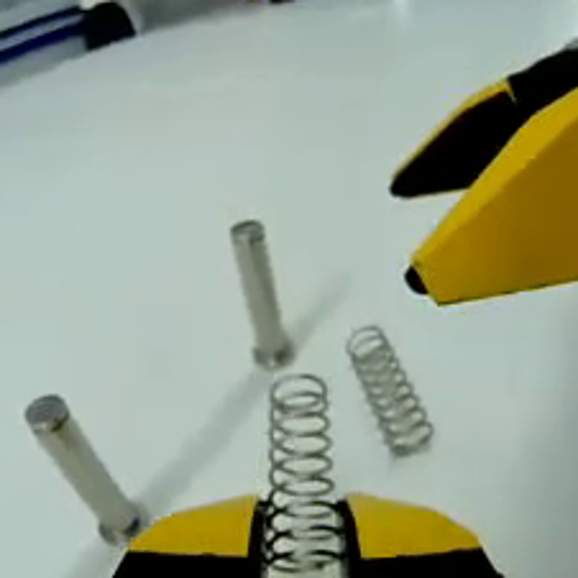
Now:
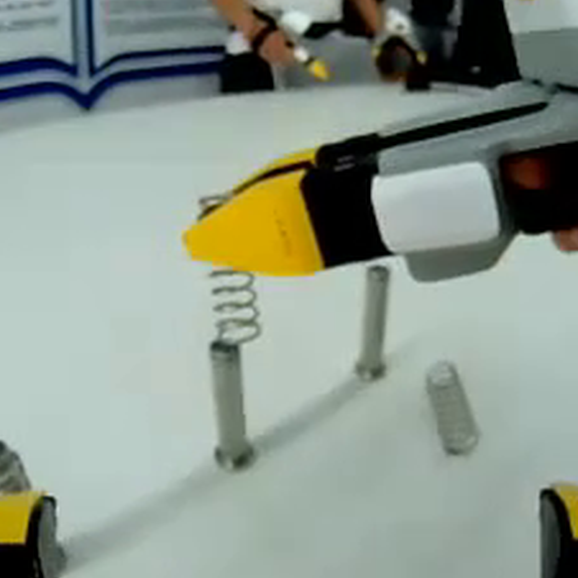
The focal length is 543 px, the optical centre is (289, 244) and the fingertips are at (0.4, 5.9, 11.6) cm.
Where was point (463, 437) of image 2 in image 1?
[409, 428]
